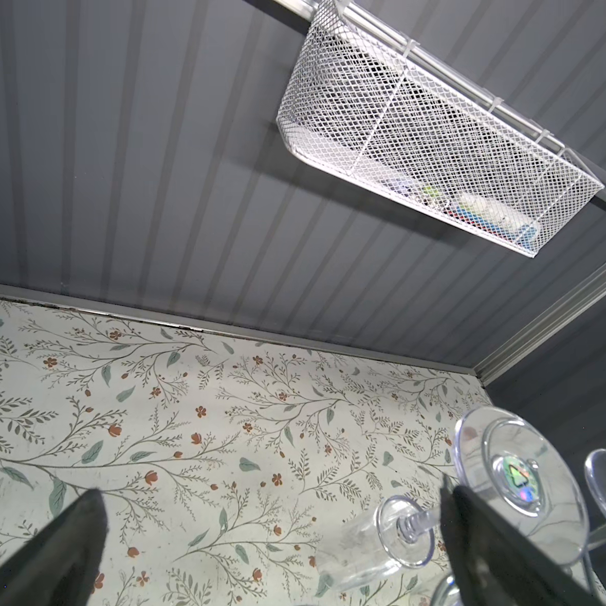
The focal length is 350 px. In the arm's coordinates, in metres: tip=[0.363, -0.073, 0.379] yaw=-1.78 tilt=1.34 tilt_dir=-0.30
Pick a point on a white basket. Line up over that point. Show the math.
White basket: at (375, 121)
Going straight down, the gripper lands: below the image
Offset right in the image ≈ 0.086 m
Offset up in the image ≈ 0.316 m
Image right, in the arm's axes = (cos(yaw), sin(yaw)) = (cos(-1.78), sin(-1.78)) = (-0.208, -0.978)
Image up, in the arm's axes = (-sin(yaw), cos(yaw)) = (0.978, -0.208)
Move = offset right × image right + offset up × image up = 0.086 × (-0.208, -0.978) + 0.316 × (0.978, -0.208) = (0.291, -0.150) m
New position = tip + move = (0.363, -0.073) + (0.291, -0.150) = (0.654, -0.223) m
Length of the move = √(0.291² + (-0.150)²) = 0.327 m
Lined up before moving (within 0.02 m)? 0.327 ≥ 0.02, so no
